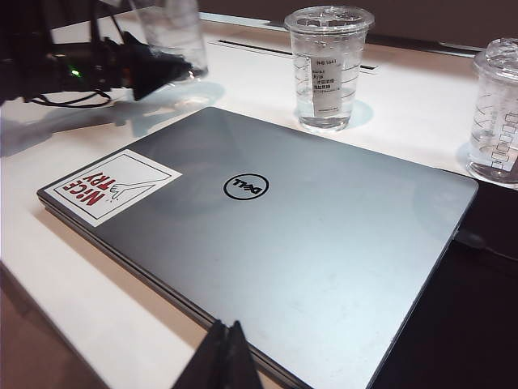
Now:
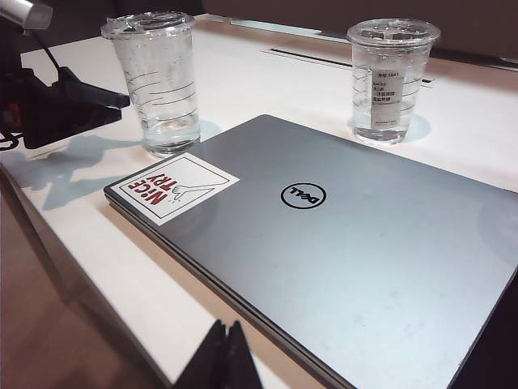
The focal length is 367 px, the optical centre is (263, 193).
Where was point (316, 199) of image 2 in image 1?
[259, 189]
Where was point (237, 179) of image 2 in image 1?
[179, 174]
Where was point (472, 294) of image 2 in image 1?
[404, 271]
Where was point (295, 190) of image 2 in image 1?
[238, 181]
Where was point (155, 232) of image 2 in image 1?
[92, 235]
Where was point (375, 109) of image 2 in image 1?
[316, 97]
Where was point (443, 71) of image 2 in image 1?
[386, 58]
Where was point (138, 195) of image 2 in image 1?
[74, 197]
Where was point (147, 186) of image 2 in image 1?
[83, 187]
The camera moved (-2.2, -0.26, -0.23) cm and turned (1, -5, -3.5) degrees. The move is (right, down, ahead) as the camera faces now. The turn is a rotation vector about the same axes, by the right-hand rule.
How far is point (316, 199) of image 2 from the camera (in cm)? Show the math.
Same point in image 1: (259, 189)
Lens distortion: small
Corrected for the turn = (259, 189) rotated by (-1, 5, 3.5) degrees = (291, 196)
Shift in x = 291 - 316 = -25 px
Pixels from centre = 291 - 263 = 28 px
Depth = (focal length × move right - pixels from centre × move ahead) / shift = (367 × (-2.2) - 28 × (-0.23)) / (-25) = (-807.4 - (-6.44)) / (-25) = -800.96 / (-25) = 32.0 cm
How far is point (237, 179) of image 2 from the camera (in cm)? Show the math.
Same point in image 1: (179, 174)
Lens distortion: small
Corrected for the turn = (179, 174) rotated by (-1, 5, 3.5) degrees = (213, 177)
Shift in x = 213 - 237 = -24 px
Pixels from centre = 213 - 263 = -50 px
Depth = (focal length × move right - pixels from centre × move ahead) / shift = (367 × (-2.2) - (-50) × (-0.23)) / (-24) = (-807.4 - 11.5) / (-24) = -818.9 / (-24) = 34.1 cm
